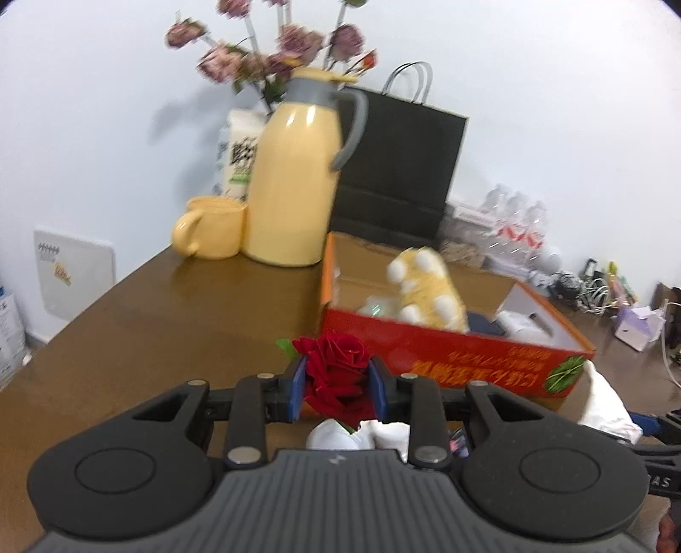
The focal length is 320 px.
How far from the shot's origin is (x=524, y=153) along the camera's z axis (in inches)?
25.47

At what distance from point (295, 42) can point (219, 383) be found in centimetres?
49.0

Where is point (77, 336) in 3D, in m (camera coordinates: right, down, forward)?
(-0.253, 0.051, 0.228)

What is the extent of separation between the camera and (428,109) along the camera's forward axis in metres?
0.529

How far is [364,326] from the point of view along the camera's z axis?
0.836 ft

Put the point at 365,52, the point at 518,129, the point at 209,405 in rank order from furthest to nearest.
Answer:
the point at 518,129 → the point at 365,52 → the point at 209,405

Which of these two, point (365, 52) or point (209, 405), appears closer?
point (209, 405)

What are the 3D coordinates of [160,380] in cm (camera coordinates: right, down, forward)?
(-14.6, 7.9, 22.2)

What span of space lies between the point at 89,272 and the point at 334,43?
930 millimetres

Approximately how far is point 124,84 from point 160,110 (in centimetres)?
16.3

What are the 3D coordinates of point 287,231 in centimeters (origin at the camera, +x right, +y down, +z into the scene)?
(-7.6, -7.9, 47.0)

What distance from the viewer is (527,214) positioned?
2.265 feet

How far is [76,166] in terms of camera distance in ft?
2.145

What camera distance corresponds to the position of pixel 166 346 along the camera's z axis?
26.2cm

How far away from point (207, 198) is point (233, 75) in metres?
0.221

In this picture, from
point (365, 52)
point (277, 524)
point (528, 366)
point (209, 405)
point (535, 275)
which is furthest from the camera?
point (535, 275)

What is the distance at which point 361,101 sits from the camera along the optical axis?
398 millimetres

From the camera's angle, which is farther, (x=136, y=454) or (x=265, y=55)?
(x=265, y=55)

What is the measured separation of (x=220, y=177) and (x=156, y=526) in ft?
1.888

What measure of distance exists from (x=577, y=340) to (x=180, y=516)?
43.4 centimetres

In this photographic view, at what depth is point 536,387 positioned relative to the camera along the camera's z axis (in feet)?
0.969

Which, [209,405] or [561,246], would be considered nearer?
[209,405]

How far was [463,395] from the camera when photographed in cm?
9.9
